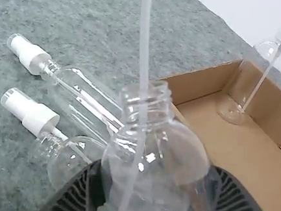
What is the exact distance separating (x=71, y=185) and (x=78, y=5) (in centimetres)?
33.1

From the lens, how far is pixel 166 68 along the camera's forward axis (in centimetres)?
36.5

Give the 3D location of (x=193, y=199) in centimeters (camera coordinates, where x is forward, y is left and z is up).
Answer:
(11.6, -2.1, -3.8)

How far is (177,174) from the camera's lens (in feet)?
0.37

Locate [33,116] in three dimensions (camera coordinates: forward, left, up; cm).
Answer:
(23.5, 8.3, -0.9)

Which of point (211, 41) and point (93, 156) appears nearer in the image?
point (93, 156)

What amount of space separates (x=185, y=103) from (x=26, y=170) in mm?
177

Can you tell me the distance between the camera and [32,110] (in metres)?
0.24

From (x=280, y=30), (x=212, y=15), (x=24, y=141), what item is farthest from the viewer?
(x=212, y=15)

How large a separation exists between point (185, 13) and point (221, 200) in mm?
433

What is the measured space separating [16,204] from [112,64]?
0.18m

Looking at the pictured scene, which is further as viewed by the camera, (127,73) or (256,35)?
(256,35)

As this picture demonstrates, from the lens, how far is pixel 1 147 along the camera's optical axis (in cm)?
22.4

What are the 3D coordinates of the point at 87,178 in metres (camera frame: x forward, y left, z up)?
(0.113, 0.020, -0.028)

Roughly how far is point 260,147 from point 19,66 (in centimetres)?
26.3

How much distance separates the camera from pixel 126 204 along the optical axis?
0.12 m

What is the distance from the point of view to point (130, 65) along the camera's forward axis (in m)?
0.34

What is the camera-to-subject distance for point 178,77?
276 mm

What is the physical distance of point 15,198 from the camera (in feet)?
0.67

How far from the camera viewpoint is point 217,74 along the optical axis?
324 millimetres

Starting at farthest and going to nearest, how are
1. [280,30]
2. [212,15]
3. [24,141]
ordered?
1. [212,15]
2. [280,30]
3. [24,141]

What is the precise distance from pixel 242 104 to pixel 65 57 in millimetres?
207

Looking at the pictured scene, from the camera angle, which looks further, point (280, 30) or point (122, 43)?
point (122, 43)
